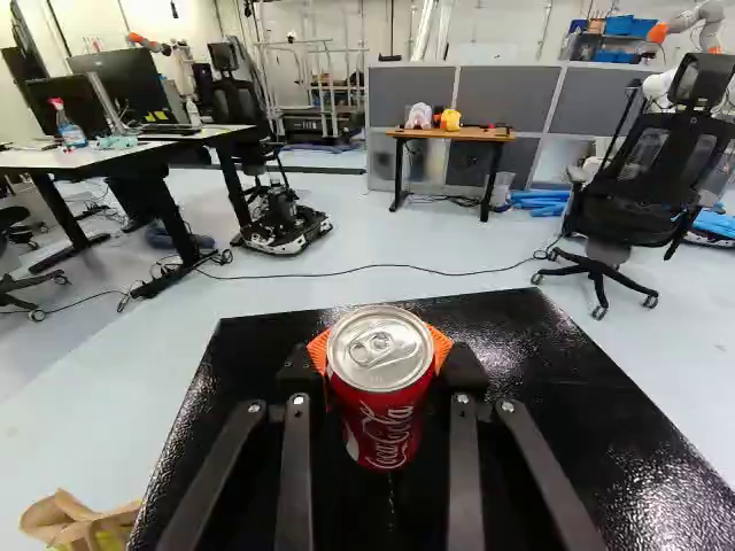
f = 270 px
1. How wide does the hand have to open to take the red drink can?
roughly 5.0 cm
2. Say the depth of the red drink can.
roughly 15.3 cm
